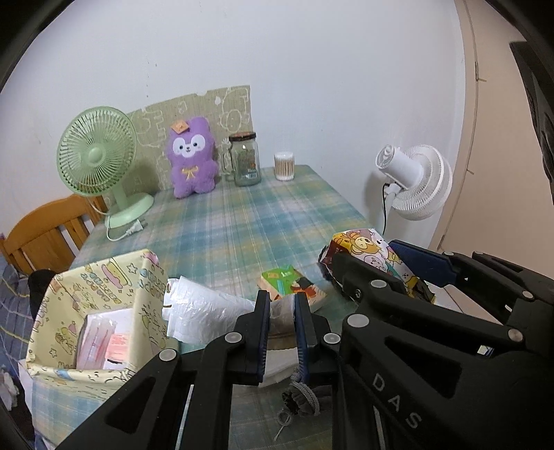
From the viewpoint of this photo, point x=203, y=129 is 51cm away.
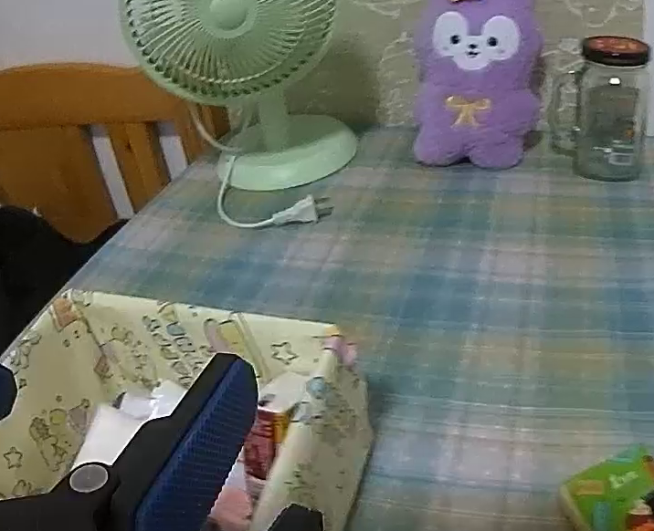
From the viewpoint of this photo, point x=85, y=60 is 83cm away.
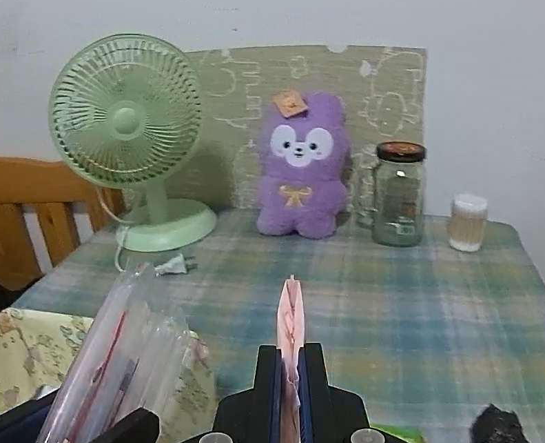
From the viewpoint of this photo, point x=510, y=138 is 61cm away.
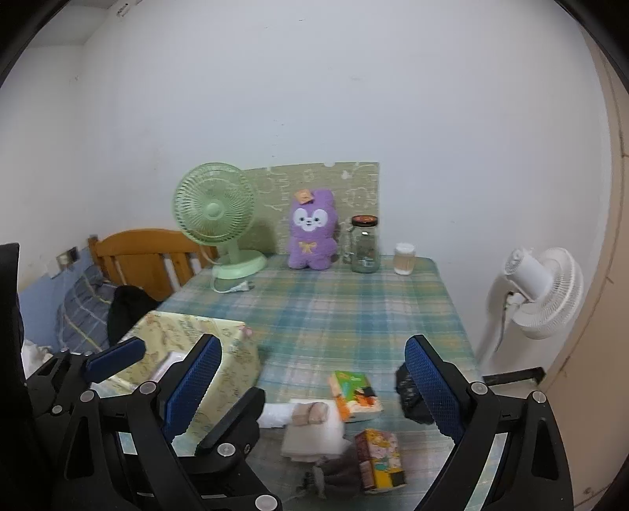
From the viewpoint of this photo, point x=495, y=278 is 67cm away.
